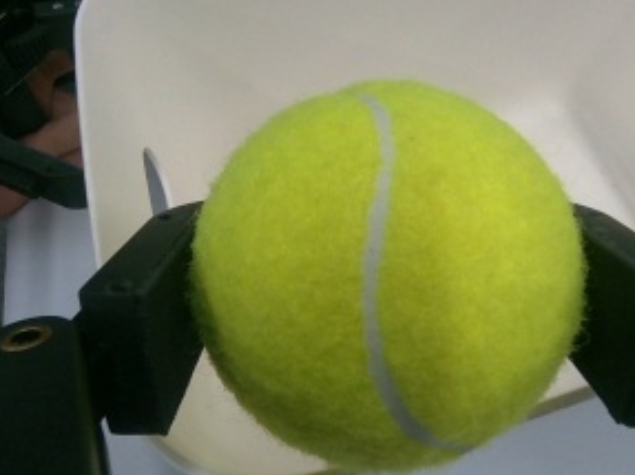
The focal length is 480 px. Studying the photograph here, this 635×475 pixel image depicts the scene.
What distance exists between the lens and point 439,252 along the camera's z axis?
0.216 ft

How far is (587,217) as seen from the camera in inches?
3.64

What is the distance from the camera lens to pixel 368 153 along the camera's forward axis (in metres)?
0.069

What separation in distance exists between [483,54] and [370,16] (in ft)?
0.243

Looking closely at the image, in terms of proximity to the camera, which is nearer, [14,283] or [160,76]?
[160,76]

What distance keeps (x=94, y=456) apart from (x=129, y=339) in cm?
2.2

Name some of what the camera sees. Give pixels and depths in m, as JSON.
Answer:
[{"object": "yellow tennis ball", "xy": [386, 270], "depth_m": 0.065}, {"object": "white plastic bin", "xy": [580, 54], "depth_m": 0.268}]

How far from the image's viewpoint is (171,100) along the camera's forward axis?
0.200 metres

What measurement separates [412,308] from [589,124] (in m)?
0.277

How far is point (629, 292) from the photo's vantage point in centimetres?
7.4

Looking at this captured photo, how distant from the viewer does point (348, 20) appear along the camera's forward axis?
222 mm

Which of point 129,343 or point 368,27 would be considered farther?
point 368,27

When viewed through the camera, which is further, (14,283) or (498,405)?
(14,283)

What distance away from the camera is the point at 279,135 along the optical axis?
7.6 centimetres

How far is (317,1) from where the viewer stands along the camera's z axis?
210mm

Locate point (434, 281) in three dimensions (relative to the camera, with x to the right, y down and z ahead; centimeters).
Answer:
(1.6, 0.6, 6.5)

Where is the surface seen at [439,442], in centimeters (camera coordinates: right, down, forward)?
(1.8, 3.1, 7.1)
